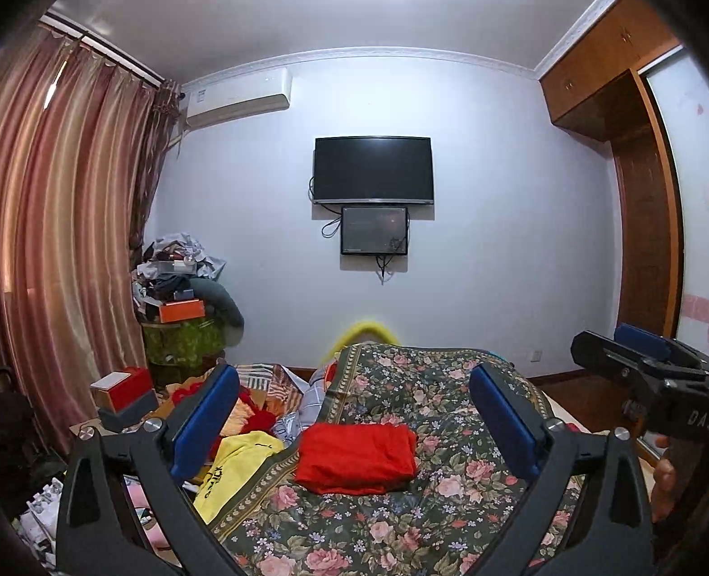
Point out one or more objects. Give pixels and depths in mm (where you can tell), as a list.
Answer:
- air conditioner [239,98]: 1446 mm
- dark TV [373,169]: 1537 mm
- wooden wardrobe [642,177]
- red garment [356,457]: 496 mm
- dark floral bedspread [399,529]
- smaller screen [374,230]: 1571 mm

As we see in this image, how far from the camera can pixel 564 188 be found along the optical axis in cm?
152.3

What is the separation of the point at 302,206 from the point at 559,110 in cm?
203.3

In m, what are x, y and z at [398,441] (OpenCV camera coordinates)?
(0.098, 0.342, 0.546)

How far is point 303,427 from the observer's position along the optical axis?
67.2 cm

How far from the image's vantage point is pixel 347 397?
0.754m

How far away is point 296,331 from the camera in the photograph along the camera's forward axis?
5.744 feet

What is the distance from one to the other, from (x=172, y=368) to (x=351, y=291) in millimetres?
1229

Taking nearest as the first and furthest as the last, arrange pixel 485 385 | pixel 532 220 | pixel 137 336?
1. pixel 485 385
2. pixel 137 336
3. pixel 532 220

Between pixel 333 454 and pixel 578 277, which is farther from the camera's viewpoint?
pixel 578 277

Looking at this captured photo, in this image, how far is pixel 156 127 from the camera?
4.596ft

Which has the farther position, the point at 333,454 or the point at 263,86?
the point at 263,86

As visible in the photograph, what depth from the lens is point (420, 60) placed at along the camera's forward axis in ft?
4.821

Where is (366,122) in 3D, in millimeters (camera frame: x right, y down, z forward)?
(79, -1065, 1560)

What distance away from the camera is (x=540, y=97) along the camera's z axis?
56.41 inches

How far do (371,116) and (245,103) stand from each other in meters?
0.874

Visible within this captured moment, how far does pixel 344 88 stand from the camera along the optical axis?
1.534 meters

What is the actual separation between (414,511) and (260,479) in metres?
0.292
